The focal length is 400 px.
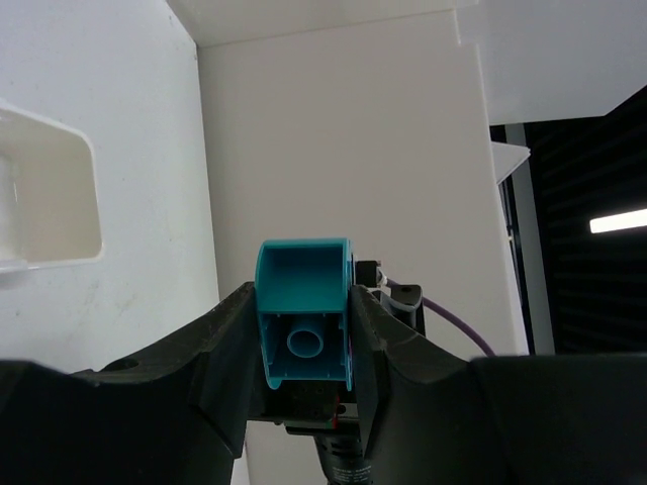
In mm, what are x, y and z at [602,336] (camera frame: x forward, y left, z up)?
(3429, -2423, -779)

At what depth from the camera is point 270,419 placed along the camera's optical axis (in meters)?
0.222

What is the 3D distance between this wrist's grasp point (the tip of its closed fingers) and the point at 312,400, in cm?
10.5

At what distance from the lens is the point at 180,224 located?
58.9 cm

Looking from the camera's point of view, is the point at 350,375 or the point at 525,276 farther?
the point at 525,276

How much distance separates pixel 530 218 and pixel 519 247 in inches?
12.14

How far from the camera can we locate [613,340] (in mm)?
3304

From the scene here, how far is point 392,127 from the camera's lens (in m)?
0.767

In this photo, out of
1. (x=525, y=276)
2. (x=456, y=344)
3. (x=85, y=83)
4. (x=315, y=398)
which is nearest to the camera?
(x=315, y=398)

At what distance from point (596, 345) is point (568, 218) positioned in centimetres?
115.6

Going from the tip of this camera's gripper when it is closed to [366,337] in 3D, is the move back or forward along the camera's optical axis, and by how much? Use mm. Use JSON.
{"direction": "back", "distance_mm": 57}

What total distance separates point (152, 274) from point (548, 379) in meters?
0.513

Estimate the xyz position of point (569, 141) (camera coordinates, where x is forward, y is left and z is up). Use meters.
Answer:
(3.410, -2.125, 0.925)

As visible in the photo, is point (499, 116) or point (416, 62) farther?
point (499, 116)

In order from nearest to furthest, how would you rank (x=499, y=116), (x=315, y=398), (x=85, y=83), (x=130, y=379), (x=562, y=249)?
(x=130, y=379) < (x=315, y=398) < (x=85, y=83) < (x=499, y=116) < (x=562, y=249)

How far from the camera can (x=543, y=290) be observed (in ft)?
13.086

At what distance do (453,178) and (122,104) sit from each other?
1.877 ft

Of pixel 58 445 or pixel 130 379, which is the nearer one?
pixel 58 445

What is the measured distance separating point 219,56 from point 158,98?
0.286 meters

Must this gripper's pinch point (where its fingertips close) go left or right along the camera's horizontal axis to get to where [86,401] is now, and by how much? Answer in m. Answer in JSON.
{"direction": "left", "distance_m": 0.021}

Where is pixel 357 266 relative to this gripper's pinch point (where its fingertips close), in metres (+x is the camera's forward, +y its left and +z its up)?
(0.178, -0.032, 0.001)

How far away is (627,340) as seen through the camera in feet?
10.364

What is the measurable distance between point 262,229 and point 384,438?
719 millimetres

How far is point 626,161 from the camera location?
9.327 feet

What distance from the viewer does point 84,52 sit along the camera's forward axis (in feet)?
1.310

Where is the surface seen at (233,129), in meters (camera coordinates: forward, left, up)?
(0.777, 0.183, 0.233)

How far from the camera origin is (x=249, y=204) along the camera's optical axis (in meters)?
0.770
